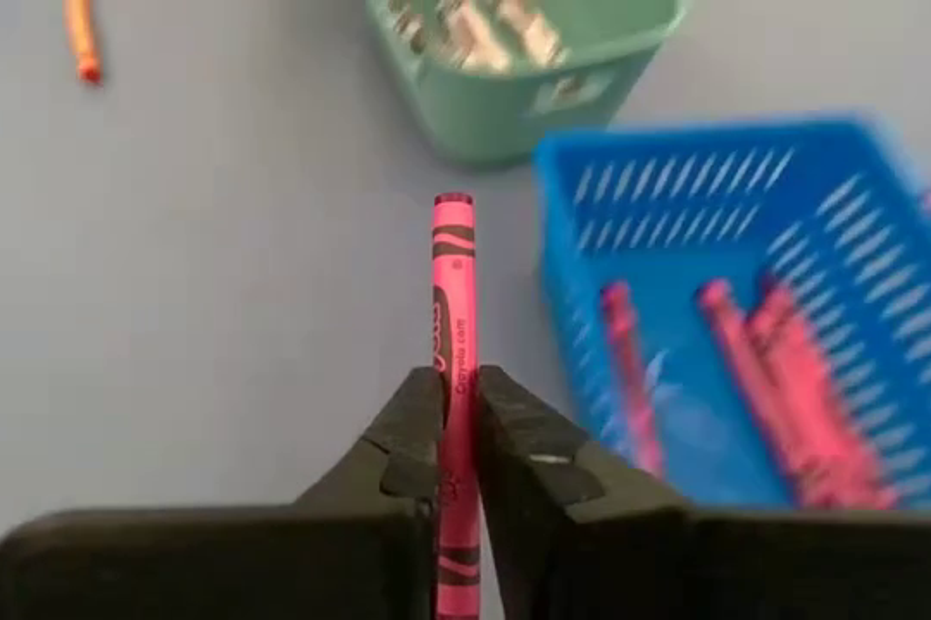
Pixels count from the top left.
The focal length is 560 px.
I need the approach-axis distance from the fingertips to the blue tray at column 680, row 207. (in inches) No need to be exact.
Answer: 4
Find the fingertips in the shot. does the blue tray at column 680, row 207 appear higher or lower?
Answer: higher
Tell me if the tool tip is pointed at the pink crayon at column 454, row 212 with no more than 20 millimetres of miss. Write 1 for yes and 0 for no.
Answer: 0
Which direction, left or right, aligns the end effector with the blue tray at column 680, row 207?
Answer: right
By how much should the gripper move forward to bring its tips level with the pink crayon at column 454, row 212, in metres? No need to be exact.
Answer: 0.01
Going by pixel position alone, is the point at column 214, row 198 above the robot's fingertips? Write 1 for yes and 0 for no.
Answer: 1
